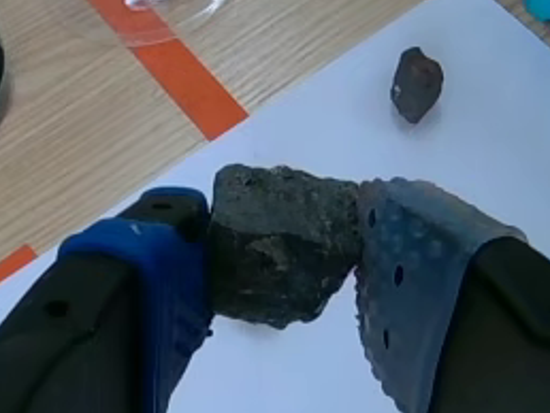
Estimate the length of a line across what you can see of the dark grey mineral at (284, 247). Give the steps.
Physical size ≈ 2.6 cm
Endpoints: (208, 244), (362, 251)
Size in the image = √((362 − 208)² + (251 − 244)²) = 154 px
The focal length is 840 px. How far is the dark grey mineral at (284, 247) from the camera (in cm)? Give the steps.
Depth = focal length × physical size / size in the image = 840 × 2.6 / 154 = 14.2 cm
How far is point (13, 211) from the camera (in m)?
0.331
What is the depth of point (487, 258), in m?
0.110
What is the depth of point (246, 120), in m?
0.340
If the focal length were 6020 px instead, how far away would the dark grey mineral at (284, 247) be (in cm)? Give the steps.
Depth = focal length × physical size / size in the image = 6020 × 2.6 / 154 = 101.6 cm
